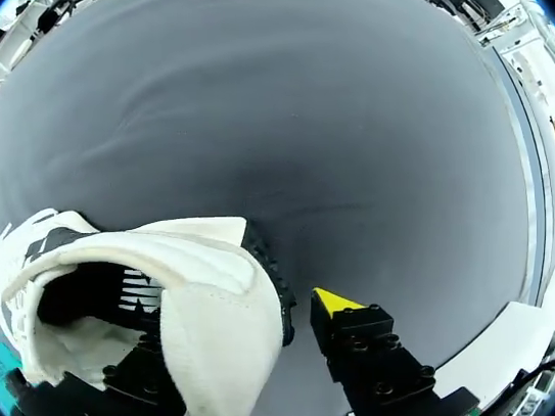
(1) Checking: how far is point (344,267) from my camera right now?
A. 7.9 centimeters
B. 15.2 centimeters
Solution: B.
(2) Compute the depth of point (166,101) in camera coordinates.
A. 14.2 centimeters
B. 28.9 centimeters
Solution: A.
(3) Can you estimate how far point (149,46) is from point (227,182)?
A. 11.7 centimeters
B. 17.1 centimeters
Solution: B.
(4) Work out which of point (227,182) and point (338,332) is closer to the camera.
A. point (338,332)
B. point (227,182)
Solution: A.
